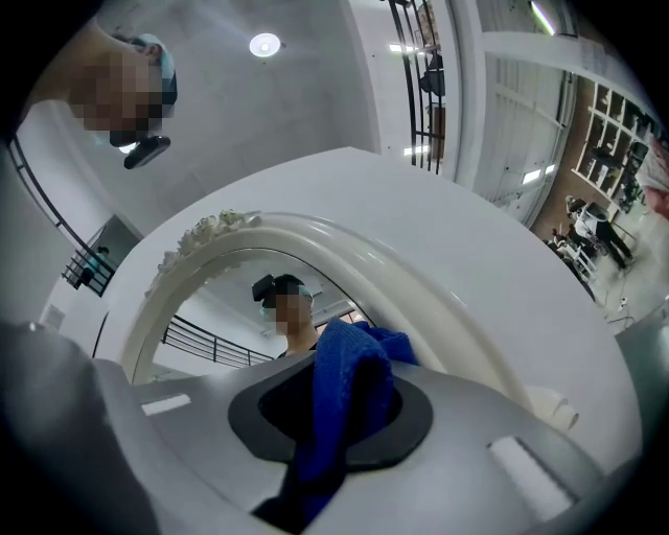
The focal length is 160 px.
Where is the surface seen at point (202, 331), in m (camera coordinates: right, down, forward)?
(-3.315, 1.521, 3.127)

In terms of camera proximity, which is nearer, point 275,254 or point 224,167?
point 275,254

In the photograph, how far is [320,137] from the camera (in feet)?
10.019

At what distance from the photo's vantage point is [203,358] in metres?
2.856

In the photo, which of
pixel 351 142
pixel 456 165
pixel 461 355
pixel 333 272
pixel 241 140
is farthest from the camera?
pixel 351 142

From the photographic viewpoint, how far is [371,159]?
1.335ft

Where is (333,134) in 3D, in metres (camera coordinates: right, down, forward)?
(-0.030, -3.258, 3.089)

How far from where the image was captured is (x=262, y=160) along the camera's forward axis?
3.013 meters

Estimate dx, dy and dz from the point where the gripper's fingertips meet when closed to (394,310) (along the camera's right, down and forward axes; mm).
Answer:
(45, -27, -10)

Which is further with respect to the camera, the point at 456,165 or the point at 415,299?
the point at 456,165

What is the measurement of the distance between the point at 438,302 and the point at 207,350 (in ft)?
15.830

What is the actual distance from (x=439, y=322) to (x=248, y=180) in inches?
35.74

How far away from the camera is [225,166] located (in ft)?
9.041

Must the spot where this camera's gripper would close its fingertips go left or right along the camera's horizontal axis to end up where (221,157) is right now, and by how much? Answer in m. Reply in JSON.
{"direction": "left", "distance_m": 2.469}

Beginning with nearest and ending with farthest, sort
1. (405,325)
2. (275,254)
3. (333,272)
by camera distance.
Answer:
(405,325), (333,272), (275,254)

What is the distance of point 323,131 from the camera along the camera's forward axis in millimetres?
2959

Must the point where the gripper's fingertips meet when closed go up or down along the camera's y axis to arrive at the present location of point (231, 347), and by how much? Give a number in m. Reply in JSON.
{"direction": "down", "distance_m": 2.098}

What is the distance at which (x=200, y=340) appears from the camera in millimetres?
3000

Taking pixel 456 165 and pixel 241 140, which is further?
pixel 241 140

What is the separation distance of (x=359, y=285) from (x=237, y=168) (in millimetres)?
4293

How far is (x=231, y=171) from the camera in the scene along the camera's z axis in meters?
2.915

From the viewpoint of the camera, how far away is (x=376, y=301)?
10.5 cm

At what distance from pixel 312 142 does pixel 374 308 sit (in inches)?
168.73

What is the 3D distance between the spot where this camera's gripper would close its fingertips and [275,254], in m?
0.147

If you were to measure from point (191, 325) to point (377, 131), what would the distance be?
605.8 cm

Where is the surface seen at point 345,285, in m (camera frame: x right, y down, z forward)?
(0.008, 0.012, 0.130)

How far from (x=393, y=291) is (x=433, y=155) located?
307.3 cm
